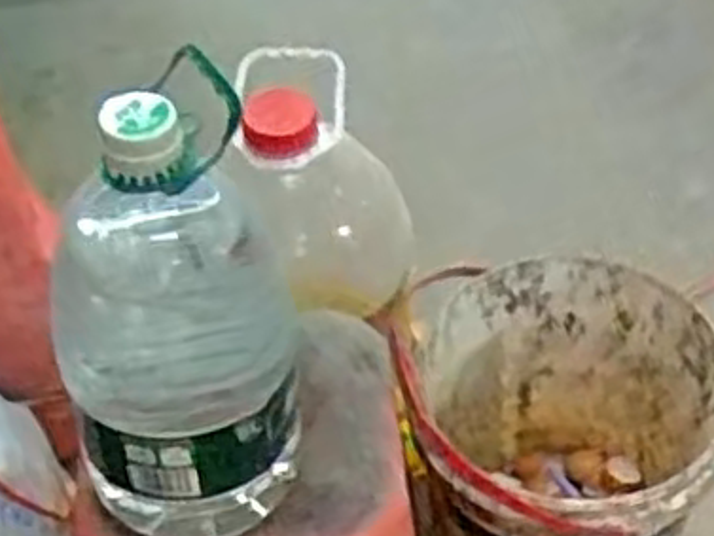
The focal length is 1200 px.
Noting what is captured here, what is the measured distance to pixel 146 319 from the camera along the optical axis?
2.635ft

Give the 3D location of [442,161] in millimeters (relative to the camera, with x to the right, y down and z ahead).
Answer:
(142, -172, 1999)

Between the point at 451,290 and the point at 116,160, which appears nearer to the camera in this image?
the point at 116,160

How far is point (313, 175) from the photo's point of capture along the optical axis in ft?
4.291

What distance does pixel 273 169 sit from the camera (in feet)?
4.194

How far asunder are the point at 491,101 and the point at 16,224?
1.160m

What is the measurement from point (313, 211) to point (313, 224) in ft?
0.054

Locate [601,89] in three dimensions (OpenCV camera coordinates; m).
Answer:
(0.428, -0.308, 2.127)

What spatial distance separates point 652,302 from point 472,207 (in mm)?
605

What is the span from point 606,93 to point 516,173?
28.1cm

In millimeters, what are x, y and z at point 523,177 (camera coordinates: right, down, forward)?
(269, -144, 1949)

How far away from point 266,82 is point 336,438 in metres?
0.425

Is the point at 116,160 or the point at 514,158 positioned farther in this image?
the point at 514,158

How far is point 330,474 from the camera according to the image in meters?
1.013

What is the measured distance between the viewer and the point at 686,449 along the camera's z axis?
1359mm

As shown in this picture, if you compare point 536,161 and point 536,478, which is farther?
point 536,161

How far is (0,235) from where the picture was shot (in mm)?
1161

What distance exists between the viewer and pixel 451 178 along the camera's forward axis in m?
1.936

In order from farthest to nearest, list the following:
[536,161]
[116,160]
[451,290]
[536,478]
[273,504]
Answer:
[536,161] → [536,478] → [451,290] → [273,504] → [116,160]

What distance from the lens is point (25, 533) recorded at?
1.109 m

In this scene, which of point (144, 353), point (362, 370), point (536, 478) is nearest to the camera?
point (144, 353)

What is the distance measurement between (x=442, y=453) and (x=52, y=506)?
0.371m

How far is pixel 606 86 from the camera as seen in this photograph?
7.046 feet
